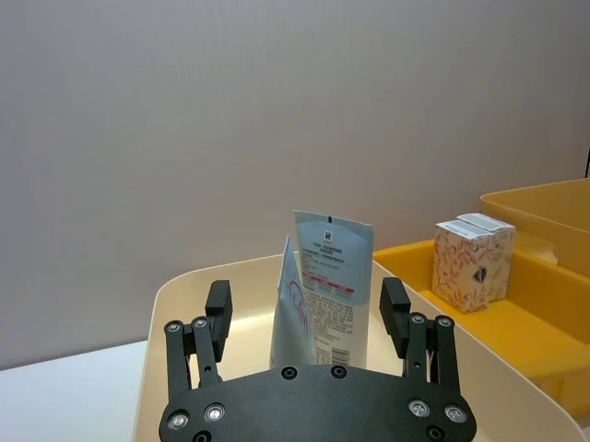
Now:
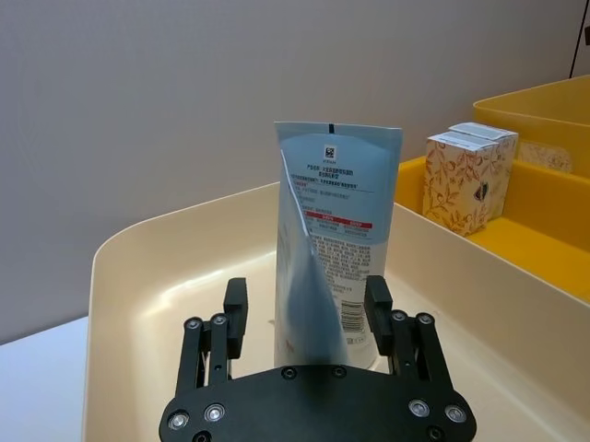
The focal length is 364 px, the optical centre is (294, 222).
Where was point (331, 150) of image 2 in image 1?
[329, 234]
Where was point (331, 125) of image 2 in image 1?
[330, 217]
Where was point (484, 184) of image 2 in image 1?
[482, 268]
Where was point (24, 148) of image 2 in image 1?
[124, 210]
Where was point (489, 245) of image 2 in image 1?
[486, 323]
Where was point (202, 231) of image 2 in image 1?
[240, 283]
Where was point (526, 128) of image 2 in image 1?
[523, 223]
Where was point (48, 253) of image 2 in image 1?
[124, 287]
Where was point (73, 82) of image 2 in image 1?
[163, 167]
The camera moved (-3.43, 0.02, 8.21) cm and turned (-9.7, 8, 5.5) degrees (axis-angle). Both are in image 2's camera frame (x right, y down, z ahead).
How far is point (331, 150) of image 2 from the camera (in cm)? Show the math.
Match in image 1: (329, 234)
Lens distortion: small
Corrected for the turn = (329, 234) rotated by (9.7, -8, -5.5) degrees = (276, 171)
Disparity in x = 276 - 331 = -55 px
Pixels from centre = 276 - 294 = -18 px
Depth = (focal length × move right - pixels from centre × move ahead) / disparity = (364 × (-3.43) - (-18) × 8.21) / (-55) = (-1248.52 - (-147.78)) / (-55) = -1100.74 / (-55) = 20.0 cm
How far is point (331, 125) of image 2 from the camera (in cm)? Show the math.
Match in image 1: (330, 217)
Lens distortion: small
Corrected for the turn = (330, 217) rotated by (9.7, -8, -5.5) degrees = (276, 154)
Disparity in x = 276 - 331 = -55 px
Pixels from centre = 276 - 294 = -18 px
Depth = (focal length × move right - pixels from centre × move ahead) / disparity = (364 × (-3.43) - (-18) × 8.21) / (-55) = (-1248.52 - (-147.78)) / (-55) = -1100.74 / (-55) = 20.0 cm
